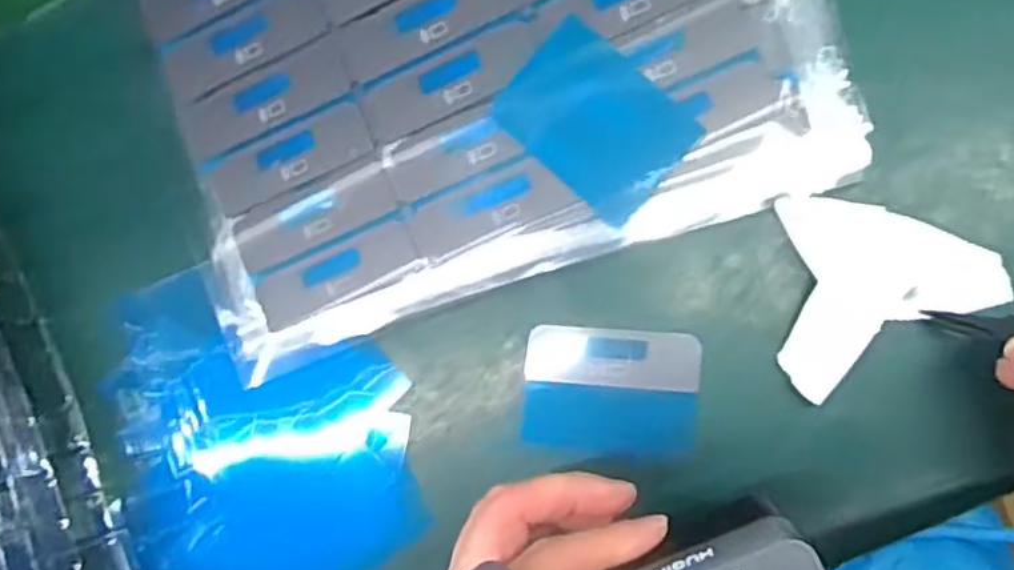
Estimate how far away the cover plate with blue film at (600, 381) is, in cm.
33.9
